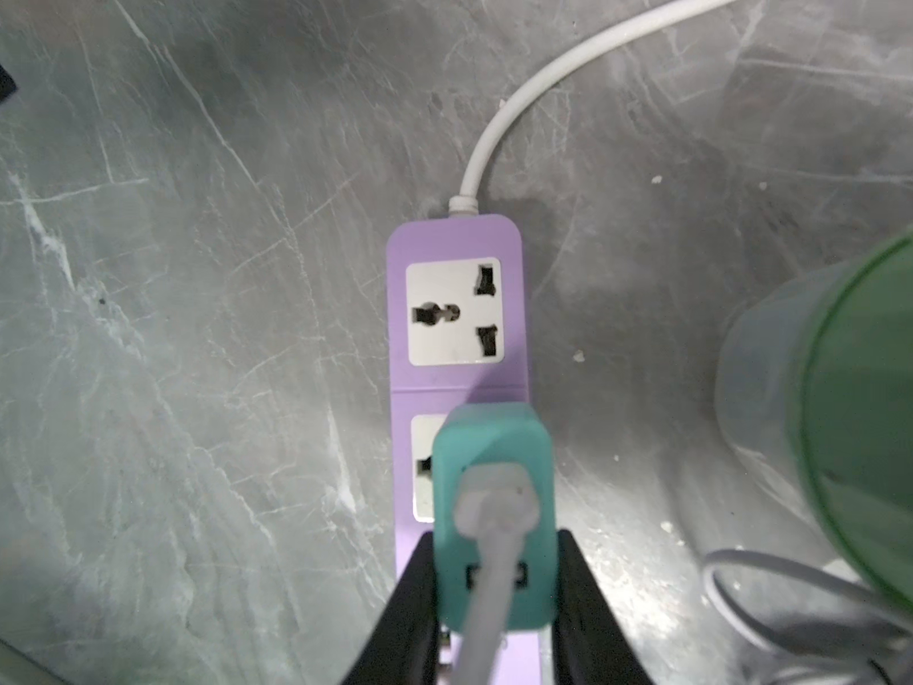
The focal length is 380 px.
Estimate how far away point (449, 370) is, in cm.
11.6
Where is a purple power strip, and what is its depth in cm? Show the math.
Location: (428, 389)
Edges: (391, 397), (528, 393)
Span in the image = sqrt((528 - 391)**2 + (397 - 393)**2) = 137 px
Physical span ~ 4.2 cm
Depth = focal length * physical span / span in the image = 380 * 4.2 / 137 = 11.6 cm
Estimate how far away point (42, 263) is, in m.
0.190
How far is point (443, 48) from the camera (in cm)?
16.3
